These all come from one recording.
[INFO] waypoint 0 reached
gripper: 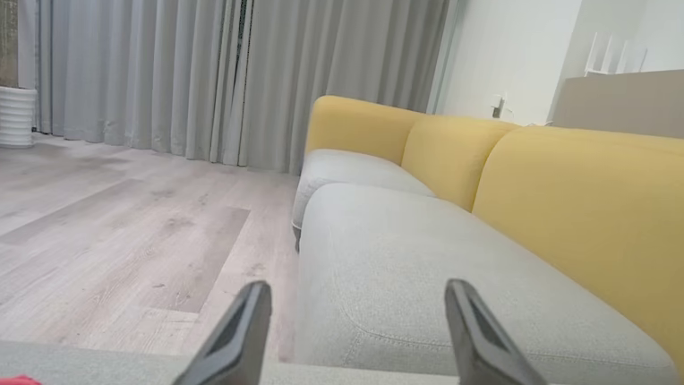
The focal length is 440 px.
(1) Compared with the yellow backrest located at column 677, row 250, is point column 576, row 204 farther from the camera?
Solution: Yes
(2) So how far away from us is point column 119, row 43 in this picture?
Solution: 11.2 feet
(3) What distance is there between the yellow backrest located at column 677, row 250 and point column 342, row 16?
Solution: 10.5 feet
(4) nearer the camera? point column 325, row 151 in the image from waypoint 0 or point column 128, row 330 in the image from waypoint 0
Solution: Point column 128, row 330 in the image from waypoint 0
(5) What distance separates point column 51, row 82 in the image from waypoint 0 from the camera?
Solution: 11.1 feet
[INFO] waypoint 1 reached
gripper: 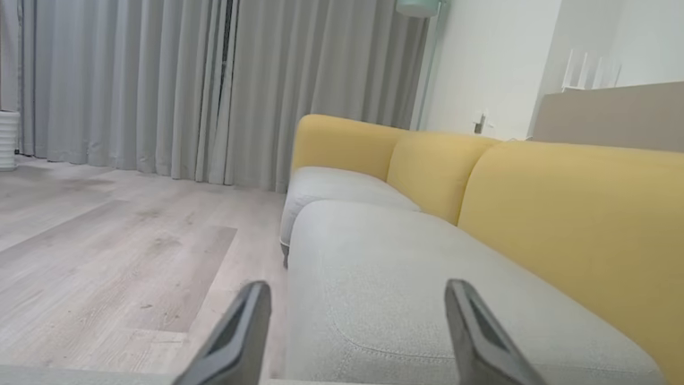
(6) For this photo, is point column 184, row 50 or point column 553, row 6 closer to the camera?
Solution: Point column 553, row 6
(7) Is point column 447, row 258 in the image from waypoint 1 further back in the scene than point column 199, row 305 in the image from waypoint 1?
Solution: No
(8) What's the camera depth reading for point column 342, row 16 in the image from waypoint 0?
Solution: 11.5 feet
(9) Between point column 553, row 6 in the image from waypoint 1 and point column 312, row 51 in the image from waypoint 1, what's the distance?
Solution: 6.7 feet
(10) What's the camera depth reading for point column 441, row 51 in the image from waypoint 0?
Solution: 11.6 feet
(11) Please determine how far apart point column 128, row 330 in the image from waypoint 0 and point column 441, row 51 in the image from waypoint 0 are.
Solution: 10.4 feet
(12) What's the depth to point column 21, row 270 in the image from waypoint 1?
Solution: 4.4 feet
